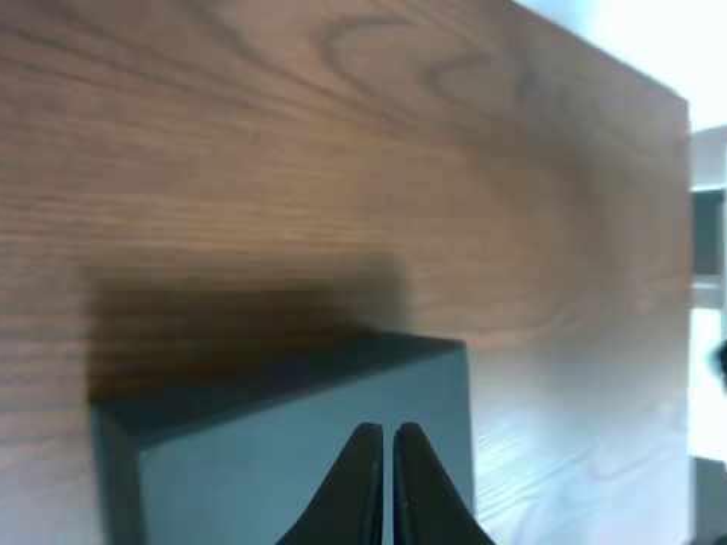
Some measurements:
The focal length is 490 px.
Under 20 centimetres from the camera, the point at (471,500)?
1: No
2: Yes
1
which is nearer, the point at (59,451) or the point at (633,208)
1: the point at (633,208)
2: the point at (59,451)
2
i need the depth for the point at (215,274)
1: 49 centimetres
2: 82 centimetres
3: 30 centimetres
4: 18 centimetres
3
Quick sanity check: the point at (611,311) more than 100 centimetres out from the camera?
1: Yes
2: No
2
